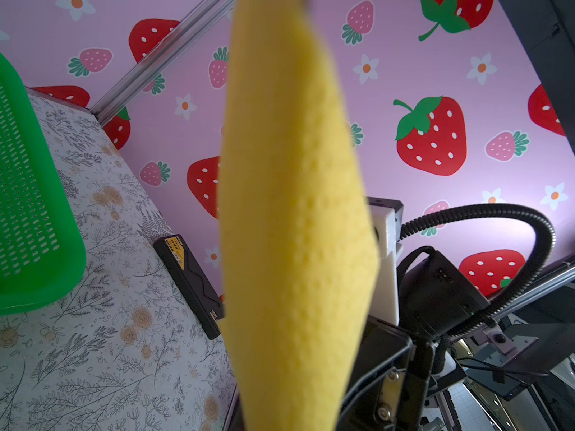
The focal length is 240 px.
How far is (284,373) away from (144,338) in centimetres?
43.5

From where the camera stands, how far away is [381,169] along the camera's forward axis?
0.642 metres

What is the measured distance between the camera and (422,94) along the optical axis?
0.610m

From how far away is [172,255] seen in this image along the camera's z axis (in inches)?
21.14

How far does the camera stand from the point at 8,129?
29.8 centimetres

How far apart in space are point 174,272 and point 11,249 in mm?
290

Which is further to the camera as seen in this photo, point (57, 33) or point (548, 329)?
point (548, 329)

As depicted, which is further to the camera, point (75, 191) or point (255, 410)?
point (75, 191)

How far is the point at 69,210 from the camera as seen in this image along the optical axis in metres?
0.279

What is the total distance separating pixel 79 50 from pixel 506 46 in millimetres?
939

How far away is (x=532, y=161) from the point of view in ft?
2.014

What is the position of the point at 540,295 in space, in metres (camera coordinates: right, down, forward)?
(0.645, 0.191, 0.635)

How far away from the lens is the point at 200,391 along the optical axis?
428 mm

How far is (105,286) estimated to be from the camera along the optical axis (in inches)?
14.84

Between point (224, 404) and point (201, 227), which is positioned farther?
point (201, 227)

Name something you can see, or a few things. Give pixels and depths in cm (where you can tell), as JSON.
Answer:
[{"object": "flat black box", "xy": [189, 275], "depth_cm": 55.2}, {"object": "green mesh basket", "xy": [16, 299]}]

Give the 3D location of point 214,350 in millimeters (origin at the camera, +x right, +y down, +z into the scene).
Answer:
(-164, 282, 522)

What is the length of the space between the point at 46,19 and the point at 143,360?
583 mm
